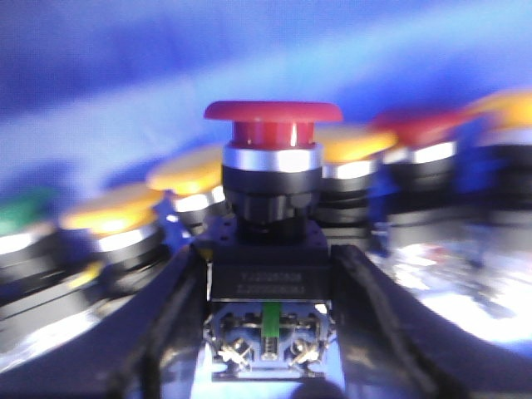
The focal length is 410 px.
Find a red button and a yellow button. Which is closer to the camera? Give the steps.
Red button: at (267, 125), depth: about 10.4 cm
Yellow button: at (347, 143), depth: about 18.4 cm
Depths: 10.4 < 18.4
Closer: red button
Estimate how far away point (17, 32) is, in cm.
17.6
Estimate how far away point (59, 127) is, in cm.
20.2
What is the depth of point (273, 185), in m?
0.104
